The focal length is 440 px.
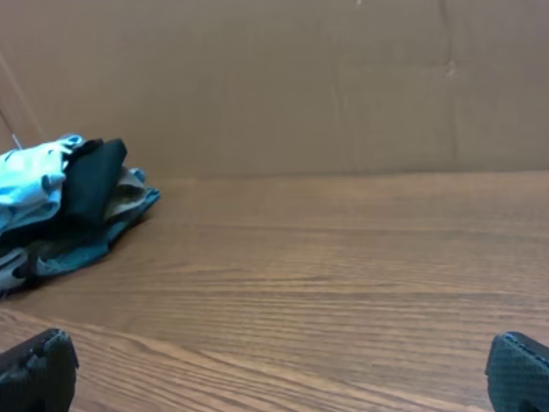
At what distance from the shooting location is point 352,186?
0.635 meters

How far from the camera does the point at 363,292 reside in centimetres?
41.6

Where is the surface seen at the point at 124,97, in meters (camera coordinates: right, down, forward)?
(-0.268, -0.194, 0.787)

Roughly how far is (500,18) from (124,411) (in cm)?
55.5

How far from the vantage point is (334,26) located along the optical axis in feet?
1.895

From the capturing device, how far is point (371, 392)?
0.315 metres

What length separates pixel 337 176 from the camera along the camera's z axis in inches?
26.73

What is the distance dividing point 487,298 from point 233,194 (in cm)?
42.6

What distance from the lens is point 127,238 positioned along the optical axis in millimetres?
643

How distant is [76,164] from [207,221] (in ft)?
0.643

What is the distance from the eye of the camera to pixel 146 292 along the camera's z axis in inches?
19.72

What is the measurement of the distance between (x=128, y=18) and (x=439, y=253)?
1.922ft

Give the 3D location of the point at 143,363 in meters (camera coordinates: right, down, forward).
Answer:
(-0.116, 0.139, 0.396)

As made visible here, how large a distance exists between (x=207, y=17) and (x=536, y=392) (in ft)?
2.167

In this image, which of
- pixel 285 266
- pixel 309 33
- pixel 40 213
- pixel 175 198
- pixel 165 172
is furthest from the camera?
pixel 165 172

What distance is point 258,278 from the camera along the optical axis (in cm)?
47.7

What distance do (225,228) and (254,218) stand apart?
4.1 cm

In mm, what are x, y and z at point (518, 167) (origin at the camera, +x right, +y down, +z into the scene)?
(322, -51, 574)

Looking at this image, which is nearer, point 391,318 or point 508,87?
point 391,318

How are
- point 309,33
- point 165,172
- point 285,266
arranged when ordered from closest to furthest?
point 285,266 < point 309,33 < point 165,172

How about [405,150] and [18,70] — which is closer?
[405,150]

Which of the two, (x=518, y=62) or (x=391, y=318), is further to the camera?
(x=518, y=62)

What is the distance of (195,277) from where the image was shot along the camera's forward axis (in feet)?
1.655
